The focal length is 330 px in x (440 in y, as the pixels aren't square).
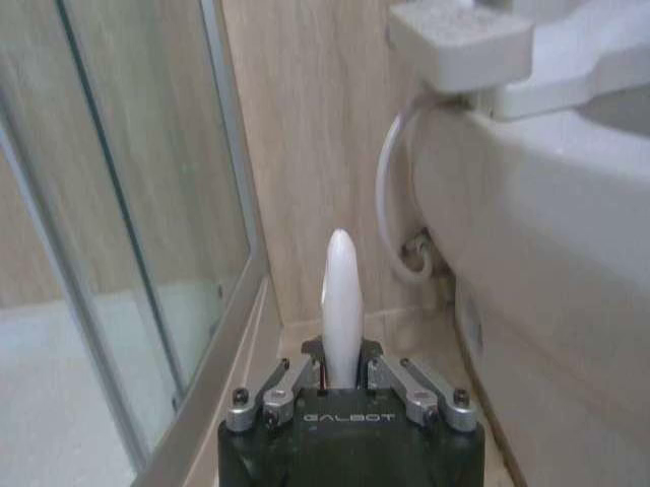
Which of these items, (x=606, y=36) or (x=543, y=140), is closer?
(x=543, y=140)

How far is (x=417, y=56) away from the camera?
0.27m

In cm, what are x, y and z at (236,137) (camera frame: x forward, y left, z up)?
(69.9, 19.0, 17.6)

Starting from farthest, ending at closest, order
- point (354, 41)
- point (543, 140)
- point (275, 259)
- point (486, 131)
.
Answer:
point (275, 259), point (354, 41), point (486, 131), point (543, 140)

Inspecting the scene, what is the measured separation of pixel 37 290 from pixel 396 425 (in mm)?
1094

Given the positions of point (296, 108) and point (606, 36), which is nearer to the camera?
point (606, 36)

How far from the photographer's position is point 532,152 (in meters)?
0.27

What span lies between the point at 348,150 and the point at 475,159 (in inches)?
15.91

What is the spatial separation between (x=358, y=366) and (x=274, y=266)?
0.64 meters

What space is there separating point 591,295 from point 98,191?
1.475ft

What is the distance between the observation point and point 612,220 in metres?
0.21

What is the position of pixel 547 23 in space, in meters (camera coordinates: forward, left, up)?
(0.360, -0.246, 0.187)

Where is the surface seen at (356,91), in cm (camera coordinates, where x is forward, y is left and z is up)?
(68.8, -6.5, 24.5)

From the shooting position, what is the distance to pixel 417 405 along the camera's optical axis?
0.412 ft

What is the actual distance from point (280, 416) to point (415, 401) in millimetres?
52

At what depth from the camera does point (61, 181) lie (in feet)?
1.06

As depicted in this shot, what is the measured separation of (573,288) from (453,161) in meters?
0.18

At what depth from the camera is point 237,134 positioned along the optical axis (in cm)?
69.7

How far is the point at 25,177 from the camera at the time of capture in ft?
1.00

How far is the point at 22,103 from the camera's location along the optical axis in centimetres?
30.5

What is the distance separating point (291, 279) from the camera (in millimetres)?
808

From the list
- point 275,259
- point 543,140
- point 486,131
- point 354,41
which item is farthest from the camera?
point 275,259

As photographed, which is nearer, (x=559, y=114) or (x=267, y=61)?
(x=559, y=114)
